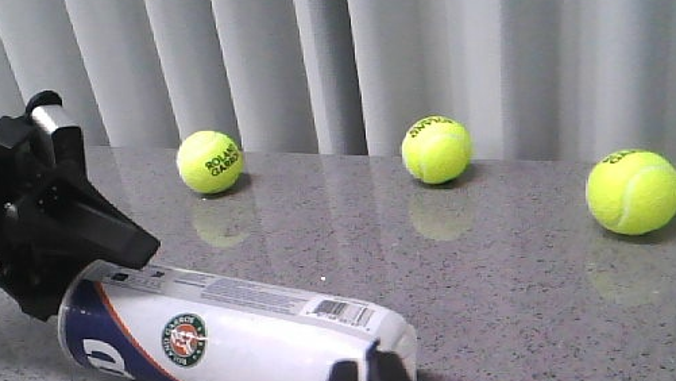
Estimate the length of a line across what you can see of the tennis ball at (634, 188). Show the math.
Actual size ~ 6.3 cm
Edge pixels: (634, 150), (634, 234)
Apparent size = 234 - 150 = 84 px
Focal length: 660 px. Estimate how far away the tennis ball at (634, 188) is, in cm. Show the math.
Depth = focal length * actual size / apparent size = 660 * 6.3 / 84 = 49.5 cm
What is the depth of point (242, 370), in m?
0.361
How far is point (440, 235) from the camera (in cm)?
57.2
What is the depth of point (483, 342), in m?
0.433
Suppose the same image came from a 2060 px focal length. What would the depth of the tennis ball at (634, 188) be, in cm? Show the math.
Depth = focal length * actual size / apparent size = 2060 * 6.3 / 84 = 154.5 cm
